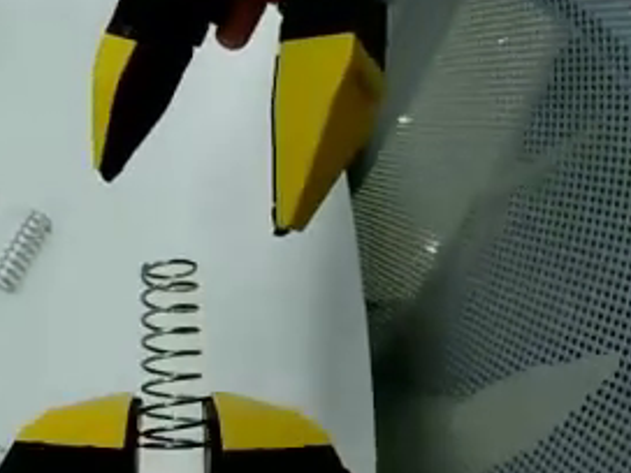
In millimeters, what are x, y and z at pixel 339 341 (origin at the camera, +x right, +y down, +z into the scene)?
(14, 53, 244)

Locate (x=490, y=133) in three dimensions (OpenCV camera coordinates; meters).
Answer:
(0.100, -0.053, 0.260)

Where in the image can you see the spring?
(172, 339)

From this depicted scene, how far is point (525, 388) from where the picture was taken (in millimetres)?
210

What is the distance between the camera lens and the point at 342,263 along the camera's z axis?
10.59 inches

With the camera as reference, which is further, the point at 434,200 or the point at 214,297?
the point at 434,200

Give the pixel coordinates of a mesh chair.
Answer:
(562, 198)

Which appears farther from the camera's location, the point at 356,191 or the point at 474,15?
the point at 356,191

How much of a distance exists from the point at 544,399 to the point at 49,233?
0.29m

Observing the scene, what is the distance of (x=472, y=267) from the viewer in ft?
0.88

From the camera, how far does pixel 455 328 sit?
0.27m

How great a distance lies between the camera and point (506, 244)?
25.1 centimetres

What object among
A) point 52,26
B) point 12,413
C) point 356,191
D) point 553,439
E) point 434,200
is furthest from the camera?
point 52,26

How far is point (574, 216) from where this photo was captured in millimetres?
211

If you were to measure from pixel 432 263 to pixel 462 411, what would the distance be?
3.62 inches

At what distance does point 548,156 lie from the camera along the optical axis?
8.97 inches

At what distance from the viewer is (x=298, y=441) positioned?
0.293 feet

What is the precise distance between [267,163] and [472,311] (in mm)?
154

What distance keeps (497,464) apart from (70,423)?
0.630ft
